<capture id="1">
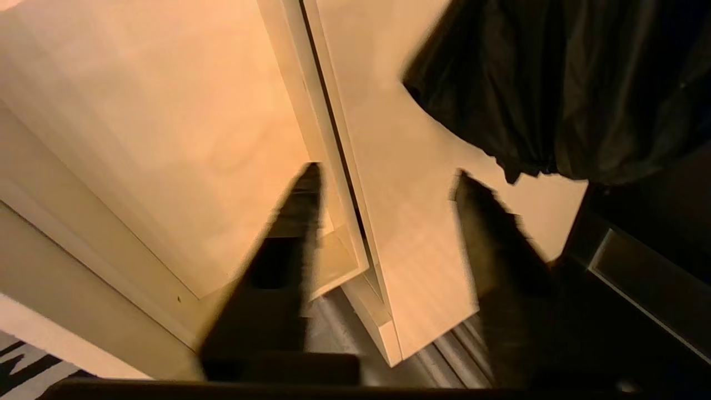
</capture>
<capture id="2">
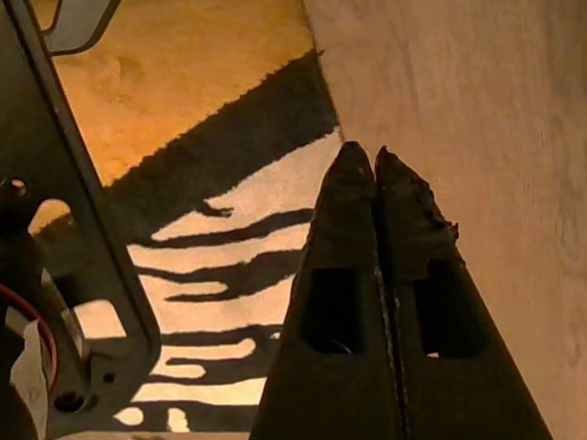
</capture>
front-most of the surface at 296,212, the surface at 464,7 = surface at 464,7
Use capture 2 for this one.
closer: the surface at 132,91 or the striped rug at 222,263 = surface at 132,91
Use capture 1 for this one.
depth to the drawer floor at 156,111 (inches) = 11.2
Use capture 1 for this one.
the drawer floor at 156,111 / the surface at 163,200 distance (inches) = 3.4
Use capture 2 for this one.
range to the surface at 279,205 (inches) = 27.3
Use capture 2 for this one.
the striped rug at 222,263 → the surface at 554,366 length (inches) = 17.2
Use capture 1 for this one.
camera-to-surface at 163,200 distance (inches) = 13.0
